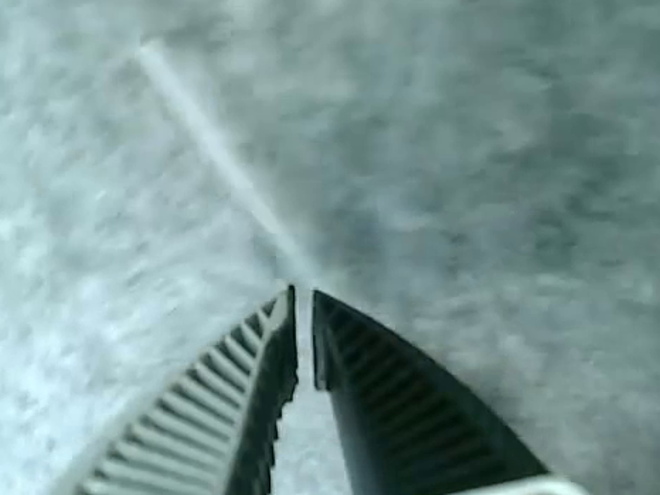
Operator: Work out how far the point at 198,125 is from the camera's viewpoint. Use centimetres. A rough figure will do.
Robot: 12 cm
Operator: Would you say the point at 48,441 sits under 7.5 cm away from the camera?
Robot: no
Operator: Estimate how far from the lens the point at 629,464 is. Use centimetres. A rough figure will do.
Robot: 14 cm
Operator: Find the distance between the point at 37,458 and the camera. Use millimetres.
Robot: 154 mm
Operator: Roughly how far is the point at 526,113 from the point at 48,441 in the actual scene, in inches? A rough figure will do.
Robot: 5 in
